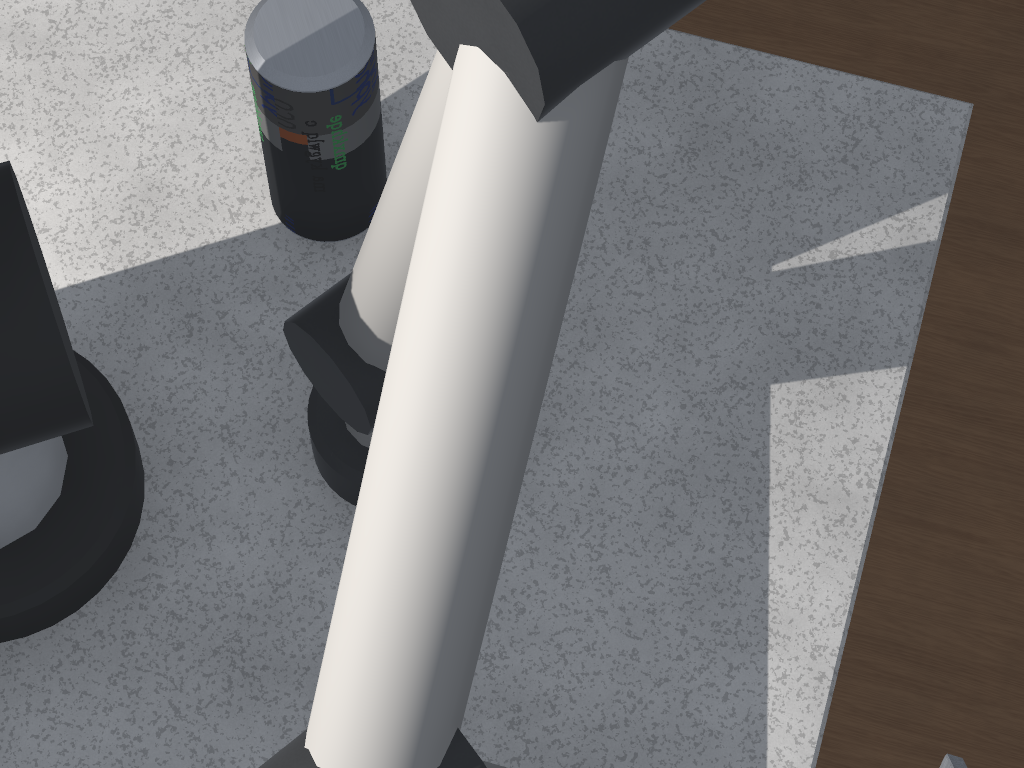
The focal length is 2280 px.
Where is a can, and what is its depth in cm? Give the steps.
Location: (318, 113)
Endpoints: (258, 124), (381, 114)
Size in the image = sqrt((381 - 258)^2 + (124 - 114)^2) = 123 px
Physical size: about 5.2 cm
Depth = focal length * physical size / size in the image = 2280 * 5.2 / 123 = 96.4 cm
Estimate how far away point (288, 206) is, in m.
1.008
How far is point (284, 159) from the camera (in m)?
0.969
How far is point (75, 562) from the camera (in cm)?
92.8
